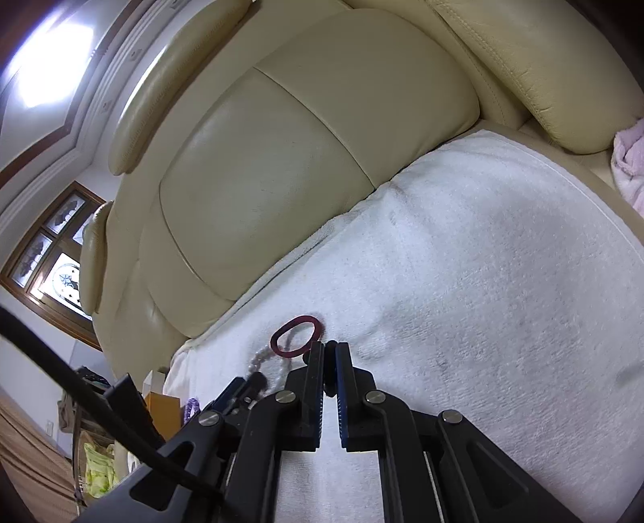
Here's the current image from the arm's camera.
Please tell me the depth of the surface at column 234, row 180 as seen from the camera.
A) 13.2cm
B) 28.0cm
B)

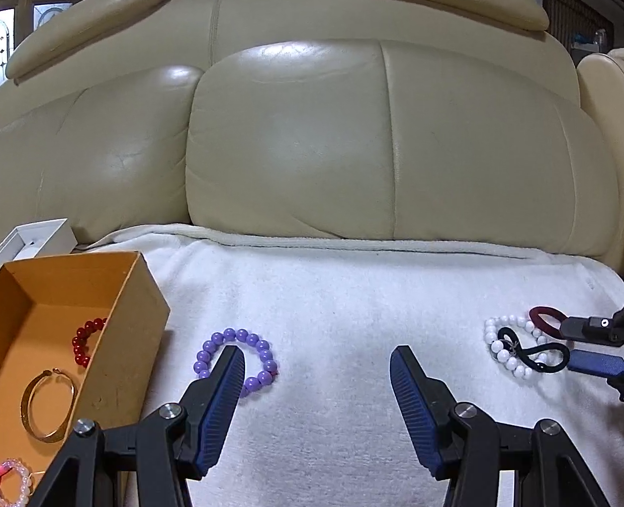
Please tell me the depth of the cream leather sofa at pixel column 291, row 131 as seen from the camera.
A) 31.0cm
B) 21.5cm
A)

